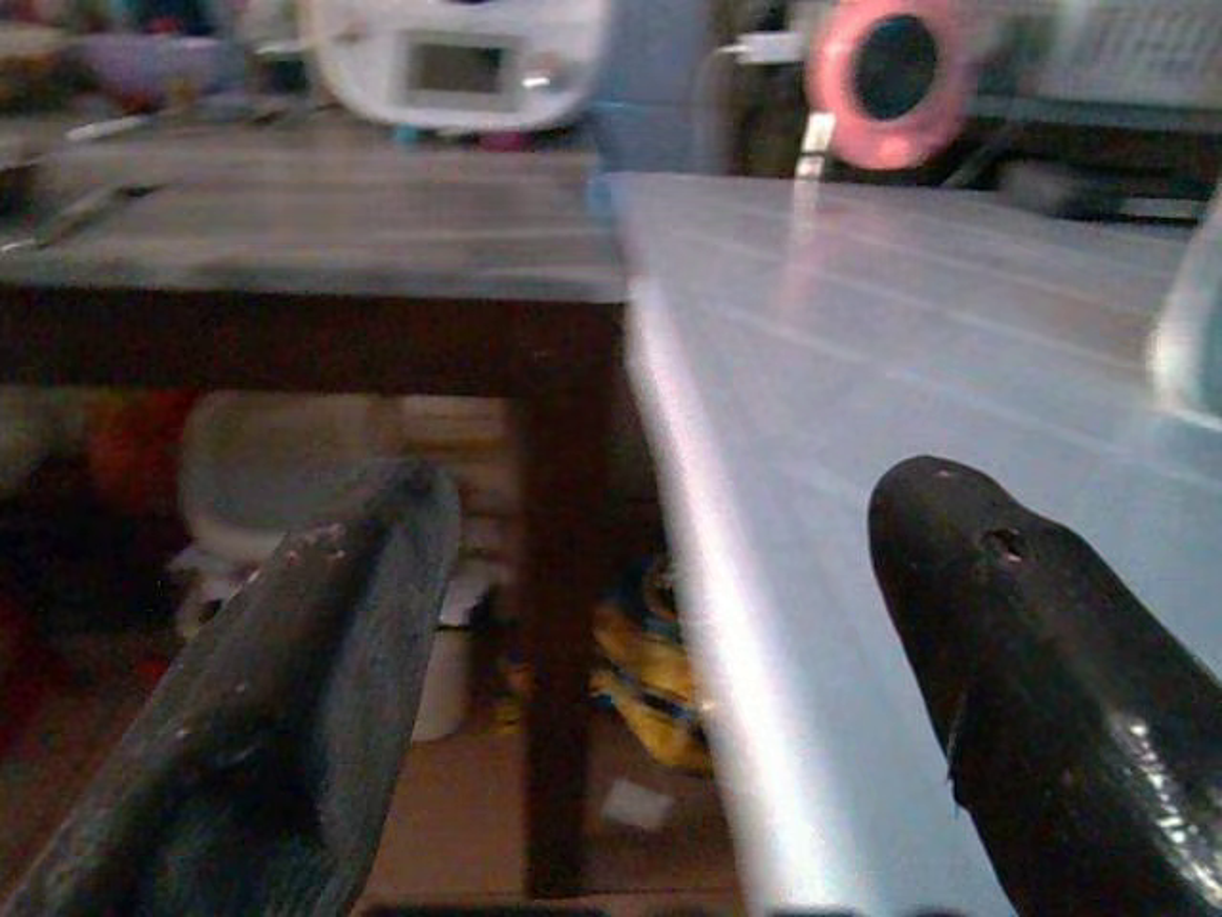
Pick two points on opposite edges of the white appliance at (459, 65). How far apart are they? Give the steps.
Physical size: about 27.2 cm
Opposite edges: (319, 65), (600, 65)
Apparent size = 600 - 319 = 281 px
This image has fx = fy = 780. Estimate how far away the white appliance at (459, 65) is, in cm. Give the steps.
Depth = focal length * physical size / apparent size = 780 * 27.2 / 281 = 75.5 cm
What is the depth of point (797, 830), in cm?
16.7
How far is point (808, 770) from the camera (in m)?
0.176
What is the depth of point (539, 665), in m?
0.658
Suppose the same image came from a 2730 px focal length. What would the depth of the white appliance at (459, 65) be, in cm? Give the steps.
Depth = focal length * physical size / apparent size = 2730 * 27.2 / 281 = 264.3 cm
